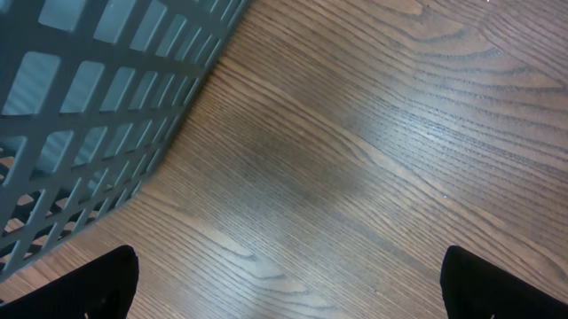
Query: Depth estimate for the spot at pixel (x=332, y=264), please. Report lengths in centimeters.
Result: 29.4 centimeters
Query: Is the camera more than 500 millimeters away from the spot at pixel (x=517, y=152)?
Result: no
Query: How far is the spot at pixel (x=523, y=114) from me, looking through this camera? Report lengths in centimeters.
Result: 24.4 centimeters
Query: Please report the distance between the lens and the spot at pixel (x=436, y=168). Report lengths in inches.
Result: 10.4 inches
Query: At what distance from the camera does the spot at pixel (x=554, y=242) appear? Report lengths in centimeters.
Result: 25.7 centimeters
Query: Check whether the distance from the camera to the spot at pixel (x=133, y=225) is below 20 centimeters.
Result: no
